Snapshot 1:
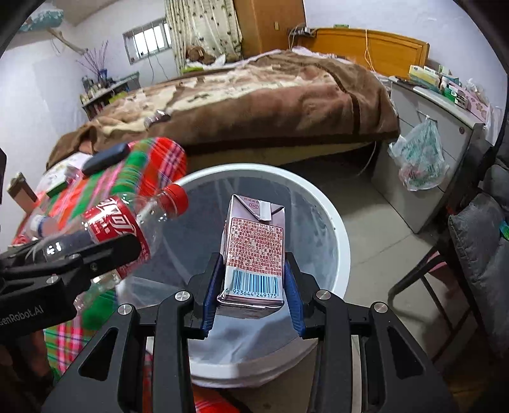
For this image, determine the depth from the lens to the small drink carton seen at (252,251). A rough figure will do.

4 inches.

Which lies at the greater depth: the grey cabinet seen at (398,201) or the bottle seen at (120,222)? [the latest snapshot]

The grey cabinet.

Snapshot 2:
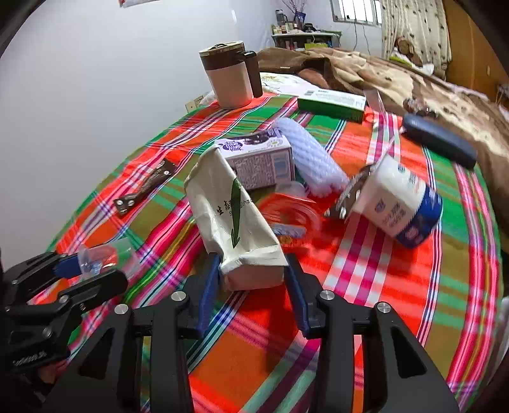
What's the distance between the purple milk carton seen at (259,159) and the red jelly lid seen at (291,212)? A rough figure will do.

2 inches.

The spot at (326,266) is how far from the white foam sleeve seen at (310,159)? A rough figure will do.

3 inches.

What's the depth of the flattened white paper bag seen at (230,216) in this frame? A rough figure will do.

4 inches.

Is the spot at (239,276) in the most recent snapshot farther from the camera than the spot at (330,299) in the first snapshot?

Yes.

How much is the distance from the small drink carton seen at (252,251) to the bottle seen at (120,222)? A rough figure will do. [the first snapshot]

3 inches.

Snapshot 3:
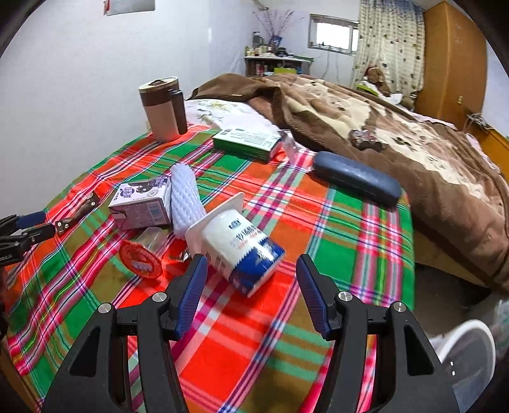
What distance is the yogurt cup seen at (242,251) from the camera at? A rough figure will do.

5 inches.

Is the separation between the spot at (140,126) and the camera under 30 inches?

No.

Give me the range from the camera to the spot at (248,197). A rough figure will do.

10 inches.

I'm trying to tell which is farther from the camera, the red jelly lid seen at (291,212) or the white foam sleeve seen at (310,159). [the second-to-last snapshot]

The white foam sleeve.

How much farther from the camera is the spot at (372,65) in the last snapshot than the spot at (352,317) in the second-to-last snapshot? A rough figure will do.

55 inches.

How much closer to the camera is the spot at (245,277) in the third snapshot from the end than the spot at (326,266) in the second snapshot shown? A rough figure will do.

1 inch.

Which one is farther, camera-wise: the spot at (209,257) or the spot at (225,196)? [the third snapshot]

The spot at (225,196).

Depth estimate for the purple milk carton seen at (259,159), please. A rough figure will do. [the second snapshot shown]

6 inches.

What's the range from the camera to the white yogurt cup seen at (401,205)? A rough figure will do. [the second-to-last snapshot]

4 inches.

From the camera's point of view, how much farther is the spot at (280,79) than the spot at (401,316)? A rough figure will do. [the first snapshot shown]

16 inches.

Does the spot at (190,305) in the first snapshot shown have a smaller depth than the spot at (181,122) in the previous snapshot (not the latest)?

Yes.

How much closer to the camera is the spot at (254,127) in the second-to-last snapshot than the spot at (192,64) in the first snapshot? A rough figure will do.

62 inches.

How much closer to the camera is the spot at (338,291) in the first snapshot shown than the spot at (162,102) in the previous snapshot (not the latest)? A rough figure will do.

36 inches.

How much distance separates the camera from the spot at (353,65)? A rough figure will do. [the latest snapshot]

64 inches.

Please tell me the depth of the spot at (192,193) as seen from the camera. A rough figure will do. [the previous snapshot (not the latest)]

5 inches.

